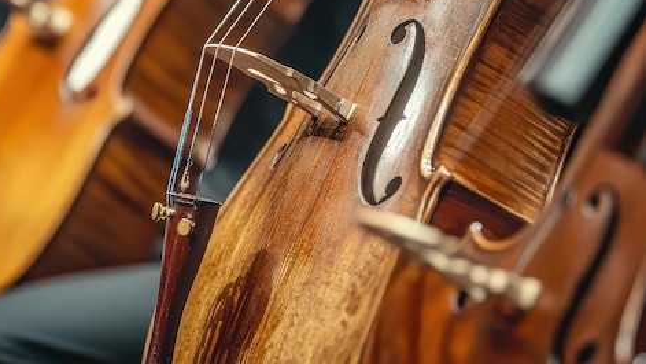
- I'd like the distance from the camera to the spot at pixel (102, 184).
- about 130.1 centimetres
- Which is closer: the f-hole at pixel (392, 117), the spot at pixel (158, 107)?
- the f-hole at pixel (392, 117)
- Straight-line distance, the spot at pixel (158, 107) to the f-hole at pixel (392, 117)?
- about 45.6 centimetres
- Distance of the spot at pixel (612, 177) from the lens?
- about 76.2 centimetres
